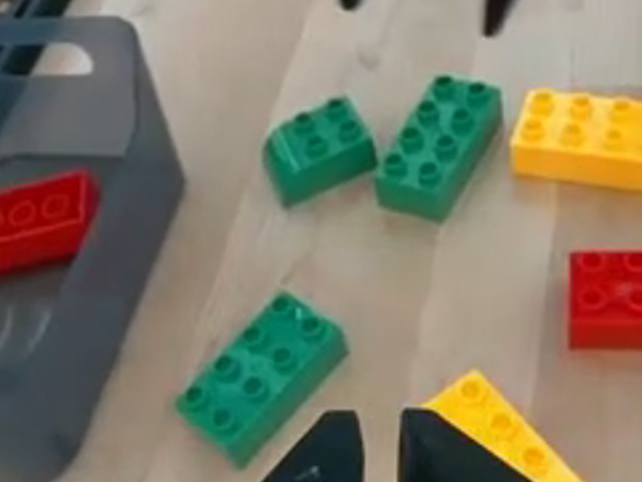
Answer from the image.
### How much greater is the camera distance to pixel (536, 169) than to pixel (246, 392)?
56 mm

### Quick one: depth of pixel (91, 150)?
441 mm

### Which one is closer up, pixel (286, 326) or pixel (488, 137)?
pixel (286, 326)

